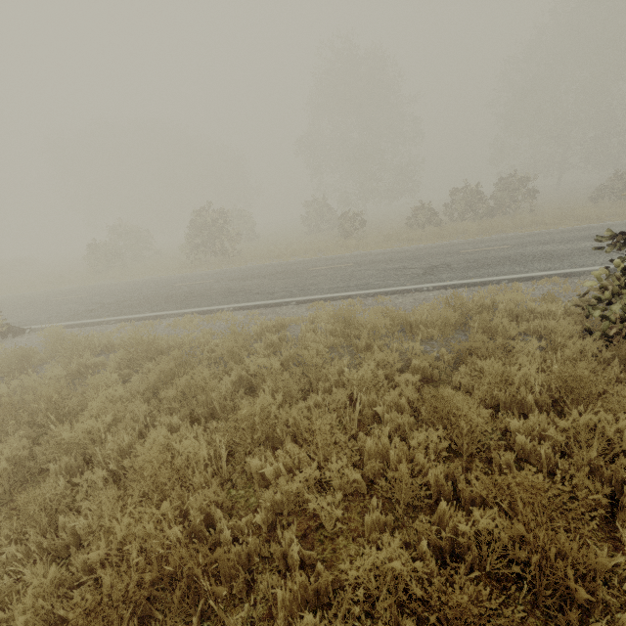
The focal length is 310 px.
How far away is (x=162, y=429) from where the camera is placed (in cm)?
387

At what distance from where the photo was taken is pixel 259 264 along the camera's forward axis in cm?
1634

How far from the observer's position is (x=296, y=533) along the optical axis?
2980 mm

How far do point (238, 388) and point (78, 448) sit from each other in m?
2.31

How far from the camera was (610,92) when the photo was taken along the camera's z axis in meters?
30.3

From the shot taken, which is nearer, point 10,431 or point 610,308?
point 610,308

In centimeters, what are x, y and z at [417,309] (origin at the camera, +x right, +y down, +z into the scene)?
(244, -8, 733)

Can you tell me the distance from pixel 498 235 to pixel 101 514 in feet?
60.3

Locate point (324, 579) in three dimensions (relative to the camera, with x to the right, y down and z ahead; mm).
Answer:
(82, 1939, 2277)

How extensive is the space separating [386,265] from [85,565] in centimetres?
1064

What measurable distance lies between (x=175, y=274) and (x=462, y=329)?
1533 centimetres

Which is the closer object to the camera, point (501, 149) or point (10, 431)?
point (10, 431)

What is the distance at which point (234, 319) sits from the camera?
28.3 feet

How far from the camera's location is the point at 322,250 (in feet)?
61.8

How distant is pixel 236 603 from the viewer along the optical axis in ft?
8.24

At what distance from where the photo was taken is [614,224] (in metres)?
13.3

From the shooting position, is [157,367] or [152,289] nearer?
[157,367]

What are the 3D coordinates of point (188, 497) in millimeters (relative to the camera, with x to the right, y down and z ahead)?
(-1279, 1890, 3209)

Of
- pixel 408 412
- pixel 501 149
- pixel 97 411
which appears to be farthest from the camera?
pixel 501 149

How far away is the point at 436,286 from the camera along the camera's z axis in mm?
8727

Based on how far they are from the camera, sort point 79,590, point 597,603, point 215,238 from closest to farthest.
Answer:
point 597,603 < point 79,590 < point 215,238
